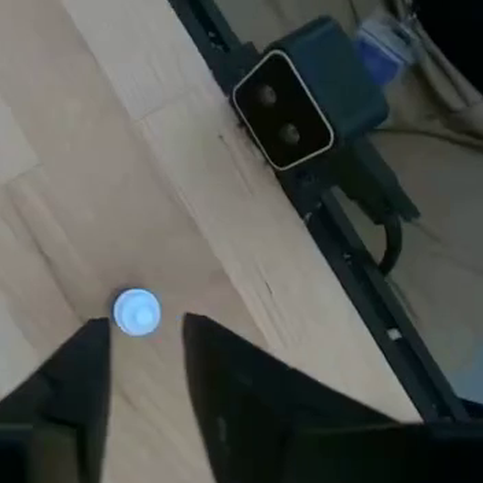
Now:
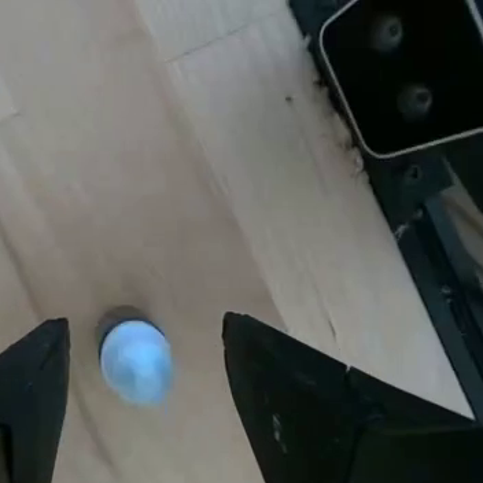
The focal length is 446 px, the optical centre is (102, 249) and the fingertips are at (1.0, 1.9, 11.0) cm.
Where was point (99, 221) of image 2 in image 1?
[103, 233]
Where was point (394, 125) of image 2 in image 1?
[285, 148]
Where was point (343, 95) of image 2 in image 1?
[253, 132]
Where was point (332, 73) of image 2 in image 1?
[244, 118]
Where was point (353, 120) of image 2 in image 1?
[262, 147]
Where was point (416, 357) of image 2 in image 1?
[331, 305]
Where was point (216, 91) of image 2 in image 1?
[172, 136]
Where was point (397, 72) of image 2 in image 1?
[279, 116]
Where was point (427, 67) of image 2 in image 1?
[291, 114]
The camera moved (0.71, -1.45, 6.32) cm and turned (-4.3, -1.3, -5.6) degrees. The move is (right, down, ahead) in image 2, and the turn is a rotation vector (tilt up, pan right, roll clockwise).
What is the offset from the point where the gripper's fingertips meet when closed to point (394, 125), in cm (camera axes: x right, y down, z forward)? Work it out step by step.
In image 1: (285, 148)
Lens distortion: small
Corrected for the turn = (285, 148) rotated by (4.3, 1.3, 5.6) degrees = (311, 131)
Parallax in x = 311 - 394 = -83 px
Pixels from centre = 311 - 102 = 209 px
Depth = (focal length * move right - pixels from centre * move ahead) / parallax = (446 * 0.71 - 209 * 6.32) / (-83) = (316.66 - 1320.88) / (-83) = -1004.22 / (-83) = 12.1 cm
Right of the camera ~ 8.1 cm
Down from the camera ~ -3.4 cm
From the fingertips = (right, down, depth) - fingertips = (8.1, -3.4, 12.1) - (1.0, 1.9, 11.0) = (7.1, -5.3, 1.1) cm
If I closed now, would that point be between the fingertips? no
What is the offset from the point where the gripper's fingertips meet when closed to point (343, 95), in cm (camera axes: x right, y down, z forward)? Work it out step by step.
In image 1: (253, 132)
Lens distortion: small
Corrected for the turn = (253, 132) rotated by (4.3, 1.3, 5.6) degrees = (281, 111)
Parallax in x = 281 - 343 = -62 px
Pixels from centre = 281 - 102 = 179 px
Depth = (focal length * move right - pixels from centre * move ahead) / parallax = (446 * 0.71 - 179 * 6.32) / (-62) = (316.66 - 1131.28) / (-62) = -814.62 / (-62) = 13.1 cm
Right of the camera = (x - centre x) * depth / focal length = (343 - 102) * 13.1 / 446 = 7.1 cm
Down from the camera = (y - centre y) * depth / focal length = (95 - 249) * 13.1 / 446 = -4.5 cm
From the fingertips = (right, down, depth) - fingertips = (7.1, -4.5, 13.1) - (1.0, 1.9, 11.0) = (6.1, -6.4, 2.1) cm
If I closed now, would that point be between the fingertips? no
